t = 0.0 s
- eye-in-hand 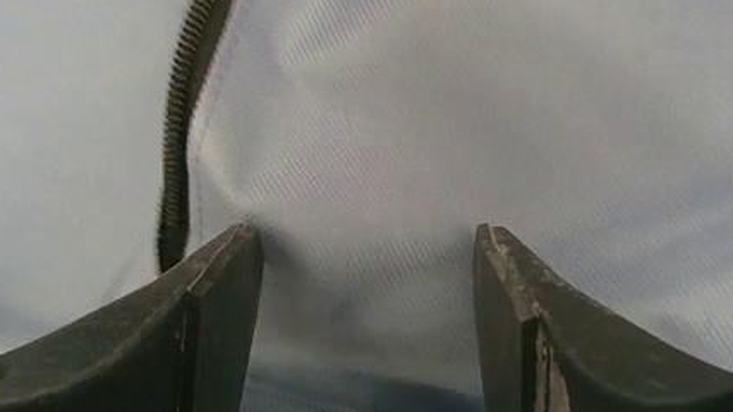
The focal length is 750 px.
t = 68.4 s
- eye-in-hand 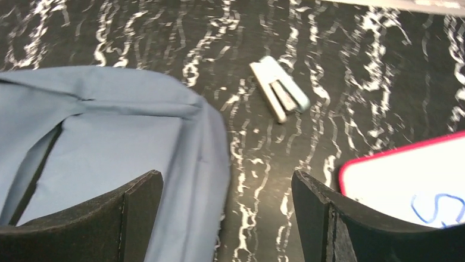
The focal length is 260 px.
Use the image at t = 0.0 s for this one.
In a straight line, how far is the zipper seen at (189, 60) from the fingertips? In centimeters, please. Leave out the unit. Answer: 5.0
